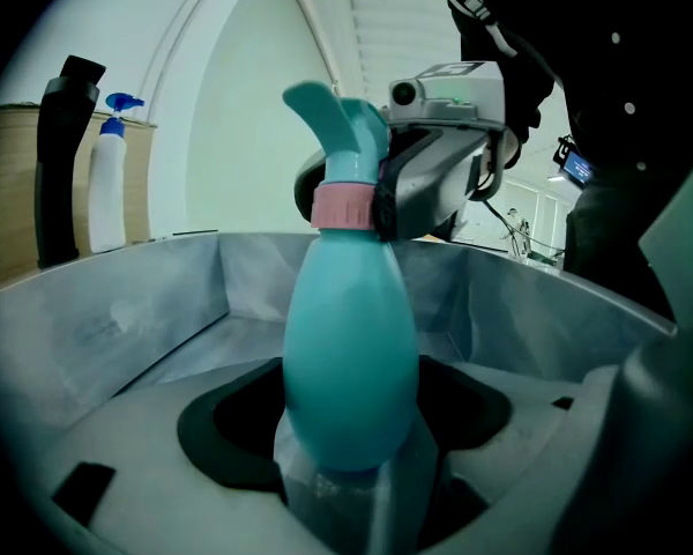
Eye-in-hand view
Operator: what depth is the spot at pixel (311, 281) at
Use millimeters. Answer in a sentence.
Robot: The spot at pixel (311, 281) is at a depth of 63 millimeters.
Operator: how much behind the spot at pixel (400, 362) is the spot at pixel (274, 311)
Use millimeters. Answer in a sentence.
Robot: Seen from the camera, the spot at pixel (274, 311) lies further off than the spot at pixel (400, 362) by about 189 millimeters.
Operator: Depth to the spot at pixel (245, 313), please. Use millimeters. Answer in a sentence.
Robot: The depth of the spot at pixel (245, 313) is 261 millimeters.
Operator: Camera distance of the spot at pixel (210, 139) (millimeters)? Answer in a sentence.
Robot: The spot at pixel (210, 139) is at a depth of 406 millimeters.
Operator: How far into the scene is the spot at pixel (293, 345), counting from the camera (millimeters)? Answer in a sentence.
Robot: Looking through the camera, the spot at pixel (293, 345) is about 65 millimeters away.
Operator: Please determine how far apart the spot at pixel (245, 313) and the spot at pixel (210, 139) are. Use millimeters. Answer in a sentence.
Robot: The straight-line distance between the spot at pixel (245, 313) and the spot at pixel (210, 139) is 619 millimeters.
